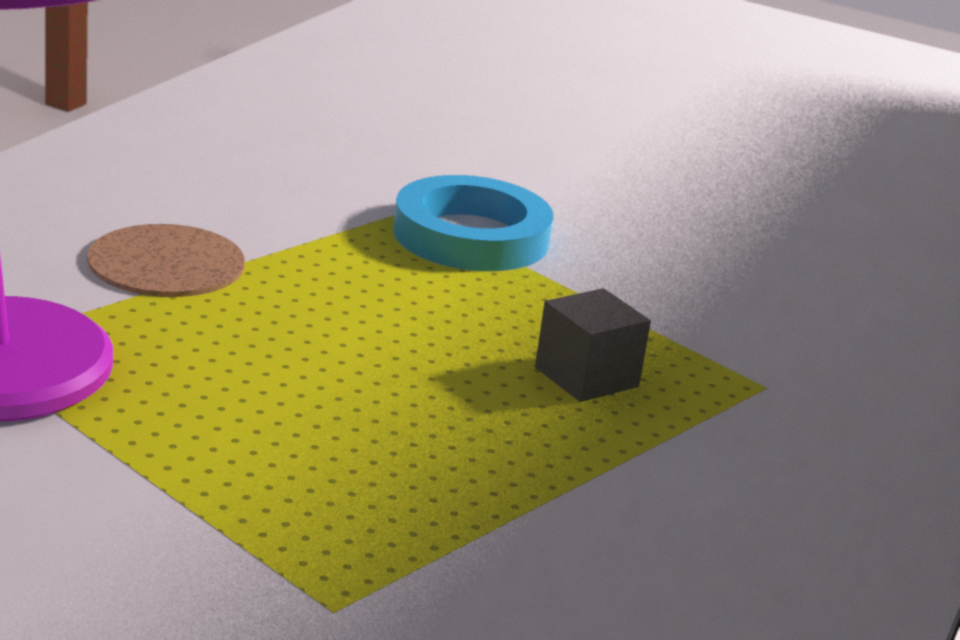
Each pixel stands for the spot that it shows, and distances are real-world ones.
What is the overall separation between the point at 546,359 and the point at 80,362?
0.28m

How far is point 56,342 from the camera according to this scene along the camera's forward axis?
1.01 m

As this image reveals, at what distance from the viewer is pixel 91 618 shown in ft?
2.68

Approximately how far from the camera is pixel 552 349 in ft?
3.51

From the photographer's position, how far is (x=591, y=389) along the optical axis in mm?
1056

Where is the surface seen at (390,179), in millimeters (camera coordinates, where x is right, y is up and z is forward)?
(-69, 109, 1331)

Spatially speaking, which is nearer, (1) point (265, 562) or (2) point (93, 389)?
(1) point (265, 562)

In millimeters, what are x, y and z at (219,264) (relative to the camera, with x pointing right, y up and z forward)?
(-175, 37, 1156)

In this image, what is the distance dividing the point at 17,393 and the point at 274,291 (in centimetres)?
22.8

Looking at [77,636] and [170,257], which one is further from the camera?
[170,257]

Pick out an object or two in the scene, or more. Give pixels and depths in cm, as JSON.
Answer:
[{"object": "coaster", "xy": [166, 260], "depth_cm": 115.2}]

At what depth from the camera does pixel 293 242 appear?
3.972 feet

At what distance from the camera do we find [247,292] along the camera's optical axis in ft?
3.72

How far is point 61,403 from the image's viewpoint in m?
0.97

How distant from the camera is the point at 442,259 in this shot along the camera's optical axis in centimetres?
120.3

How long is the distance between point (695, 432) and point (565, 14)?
0.82 m

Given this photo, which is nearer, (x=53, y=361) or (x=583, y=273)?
(x=53, y=361)

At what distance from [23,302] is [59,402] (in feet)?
0.35
